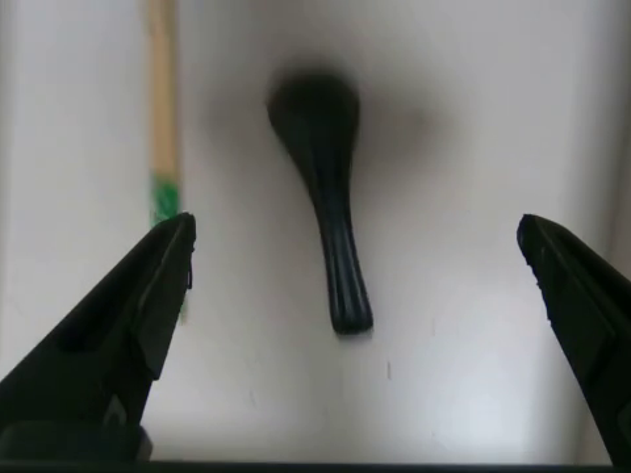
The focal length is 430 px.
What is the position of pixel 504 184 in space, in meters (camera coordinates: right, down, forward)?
(0.100, -0.027, 0.223)

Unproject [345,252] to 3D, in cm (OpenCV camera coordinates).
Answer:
(1.6, 0.9, 22.2)

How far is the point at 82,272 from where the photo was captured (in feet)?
0.78

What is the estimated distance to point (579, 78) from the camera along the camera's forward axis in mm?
210

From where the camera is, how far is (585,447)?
231 mm

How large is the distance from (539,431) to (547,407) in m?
0.01

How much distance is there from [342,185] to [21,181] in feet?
0.56

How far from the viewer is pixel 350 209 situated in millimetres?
229

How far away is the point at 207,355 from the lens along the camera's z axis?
9.58 inches

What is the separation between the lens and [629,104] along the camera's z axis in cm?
21.2

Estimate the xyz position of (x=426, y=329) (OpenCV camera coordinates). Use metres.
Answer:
(0.062, 0.052, 0.237)

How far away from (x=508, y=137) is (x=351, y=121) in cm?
8.2

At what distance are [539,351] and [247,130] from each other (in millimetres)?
198

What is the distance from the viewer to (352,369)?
244 millimetres

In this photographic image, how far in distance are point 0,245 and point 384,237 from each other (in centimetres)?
20.7

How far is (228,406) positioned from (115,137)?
0.16 m

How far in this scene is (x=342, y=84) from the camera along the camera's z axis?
215 millimetres

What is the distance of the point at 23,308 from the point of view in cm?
24.1
